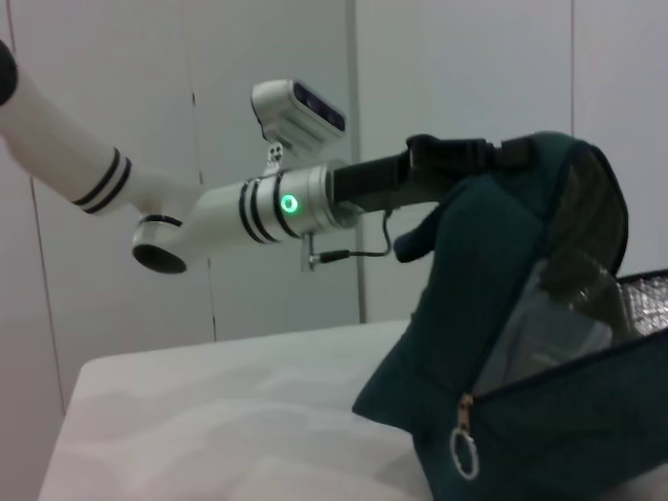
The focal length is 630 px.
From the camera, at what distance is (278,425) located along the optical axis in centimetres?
57.1

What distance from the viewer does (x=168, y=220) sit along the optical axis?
547mm

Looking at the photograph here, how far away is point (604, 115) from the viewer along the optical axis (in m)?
0.669

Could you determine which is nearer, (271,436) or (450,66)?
(271,436)

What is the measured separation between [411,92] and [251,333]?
68.1 cm

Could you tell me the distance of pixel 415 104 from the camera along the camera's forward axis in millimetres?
1076

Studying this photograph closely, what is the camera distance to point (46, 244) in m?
1.331

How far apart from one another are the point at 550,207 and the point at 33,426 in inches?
54.11

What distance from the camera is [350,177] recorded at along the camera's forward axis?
478 millimetres

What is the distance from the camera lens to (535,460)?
373 mm

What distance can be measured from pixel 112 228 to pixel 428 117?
0.721 metres

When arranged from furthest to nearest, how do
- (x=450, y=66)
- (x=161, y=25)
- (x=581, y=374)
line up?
(x=161, y=25) → (x=450, y=66) → (x=581, y=374)

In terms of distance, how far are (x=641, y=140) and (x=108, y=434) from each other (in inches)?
22.44

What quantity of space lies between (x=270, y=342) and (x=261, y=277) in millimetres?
633

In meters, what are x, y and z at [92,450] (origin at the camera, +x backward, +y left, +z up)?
(-0.528, 0.206, -0.164)

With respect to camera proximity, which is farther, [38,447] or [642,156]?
[38,447]

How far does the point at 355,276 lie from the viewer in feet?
4.825

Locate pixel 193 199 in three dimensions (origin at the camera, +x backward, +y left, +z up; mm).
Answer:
(-550, 128, 46)

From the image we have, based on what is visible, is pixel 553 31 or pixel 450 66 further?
pixel 450 66

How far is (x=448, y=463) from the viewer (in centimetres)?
40.1

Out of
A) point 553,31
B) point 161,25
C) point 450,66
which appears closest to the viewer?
point 553,31

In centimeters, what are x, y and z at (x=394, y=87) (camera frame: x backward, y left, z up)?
(-115.4, -9.7, 30.1)

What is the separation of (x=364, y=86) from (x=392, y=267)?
0.374m
